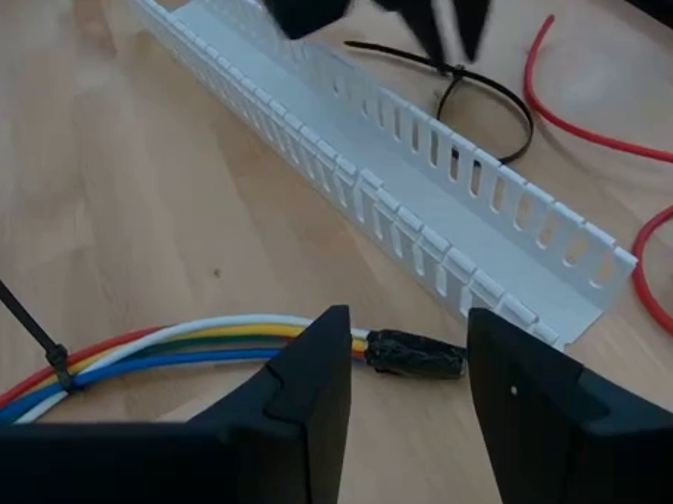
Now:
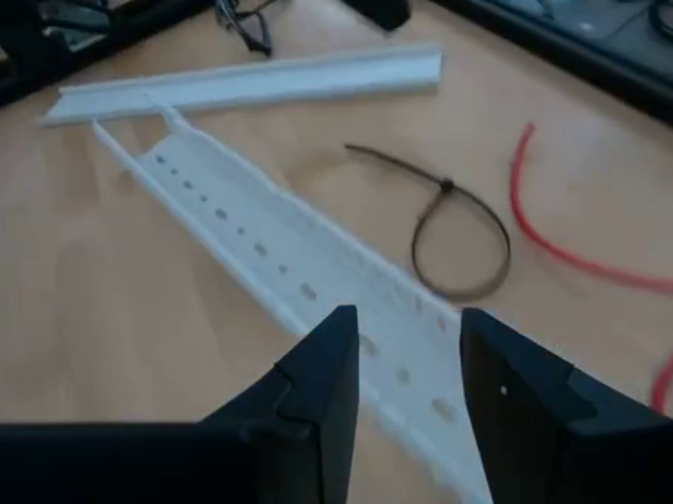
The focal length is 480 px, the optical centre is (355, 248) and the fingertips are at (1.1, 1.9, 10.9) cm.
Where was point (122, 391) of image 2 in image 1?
[144, 235]
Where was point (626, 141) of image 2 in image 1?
[637, 39]
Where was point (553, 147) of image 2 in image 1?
[569, 40]
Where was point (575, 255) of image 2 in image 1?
[585, 129]
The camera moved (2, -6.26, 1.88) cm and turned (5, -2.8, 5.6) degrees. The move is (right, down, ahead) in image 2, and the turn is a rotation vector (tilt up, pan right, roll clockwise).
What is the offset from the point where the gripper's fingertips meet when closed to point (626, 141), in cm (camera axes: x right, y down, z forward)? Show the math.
Same point in image 1: (637, 39)
Lens distortion: small
With the camera's turn undone = (637, 39) rotated by (-5, 2.8, -5.6) degrees = (639, 55)
Disparity in y = 55 - 141 = -86 px
Pixels from centre = 55 - 248 = -193 px
Depth = (focal length * move down - pixels from centre * move ahead) / disparity = (480 * (-6.26) - (-193) * 1.88) / (-86) = (-3004.8 - (-362.84)) / (-86) = -2641.96 / (-86) = 30.7 cm
Right of the camera ≈ 17.6 cm
Down from the camera ≈ -6.9 cm
Offset = (right, down, depth) - fingertips = (17.6, -6.9, 30.7) - (1.1, 1.9, 10.9) = (16.5, -8.8, 19.8) cm
Would the fingertips close on that exact spot? no
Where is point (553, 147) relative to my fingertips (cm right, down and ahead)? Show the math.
Same point in image 1: (569, 40)
Lens distortion: small
With the camera's turn undone = (569, 40) rotated by (-5, 2.8, -5.6) degrees = (570, 64)
Disparity in y = 64 - 147 = -83 px
Pixels from centre = 64 - 248 = -184 px
Depth = (focal length * move down - pixels from centre * move ahead) / disparity = (480 * (-6.26) - (-184) * 1.88) / (-83) = (-3004.8 - (-345.92)) / (-83) = -2658.88 / (-83) = 32.0 cm
Right of the camera ≈ 13.3 cm
Down from the camera ≈ -6.8 cm
Offset = (right, down, depth) - fingertips = (13.3, -6.8, 32.0) - (1.1, 1.9, 10.9) = (12.2, -8.7, 21.1) cm
Would the fingertips close on that exact spot? no
